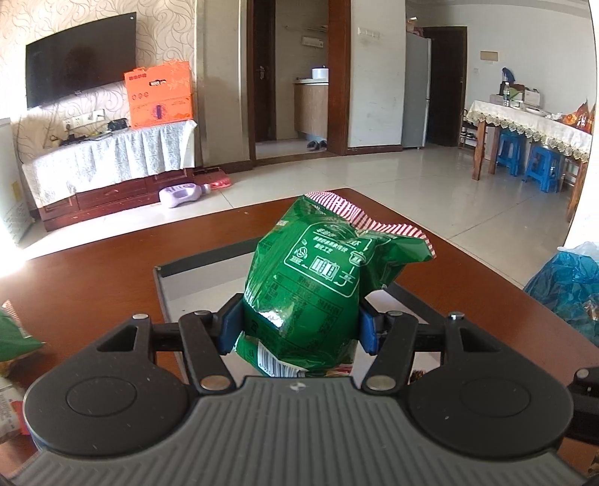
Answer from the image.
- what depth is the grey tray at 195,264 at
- About 0.26 m
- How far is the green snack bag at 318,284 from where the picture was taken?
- About 0.11 m
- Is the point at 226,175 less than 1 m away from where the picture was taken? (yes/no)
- No
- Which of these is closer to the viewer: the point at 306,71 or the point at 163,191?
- The point at 163,191
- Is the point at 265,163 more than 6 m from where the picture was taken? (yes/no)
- No
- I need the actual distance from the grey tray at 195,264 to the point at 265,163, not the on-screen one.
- About 2.31 m
